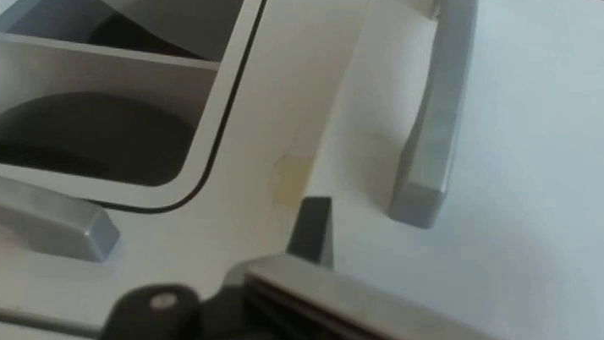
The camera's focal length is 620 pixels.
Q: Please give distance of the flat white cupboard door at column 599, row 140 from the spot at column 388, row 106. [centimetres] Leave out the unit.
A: 7.6
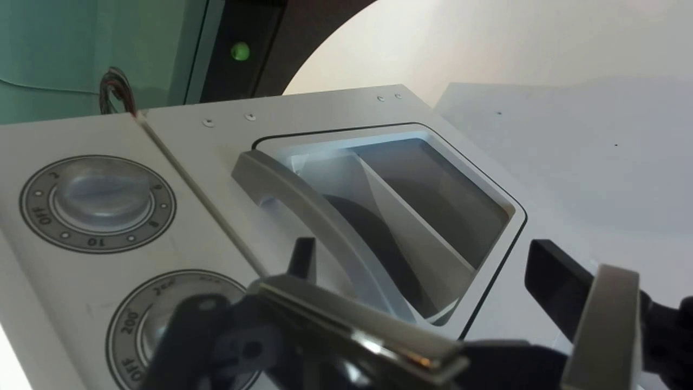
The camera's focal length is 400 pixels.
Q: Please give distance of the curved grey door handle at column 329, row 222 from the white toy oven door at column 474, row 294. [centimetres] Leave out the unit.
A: 11.1
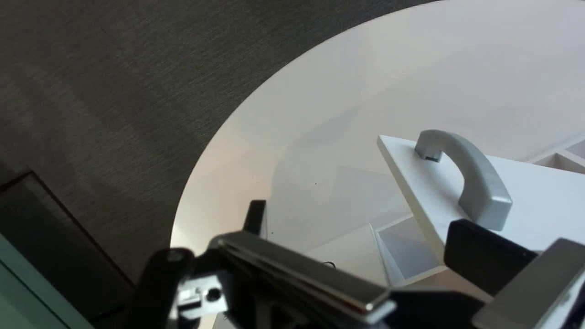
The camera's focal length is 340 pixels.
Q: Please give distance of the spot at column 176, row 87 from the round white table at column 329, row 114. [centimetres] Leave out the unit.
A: 88.1
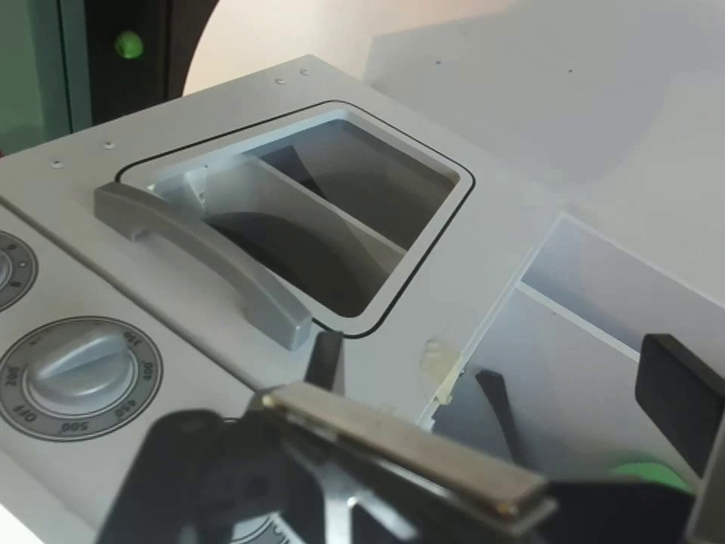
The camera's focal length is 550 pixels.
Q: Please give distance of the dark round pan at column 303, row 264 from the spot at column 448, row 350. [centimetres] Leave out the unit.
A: 10.8
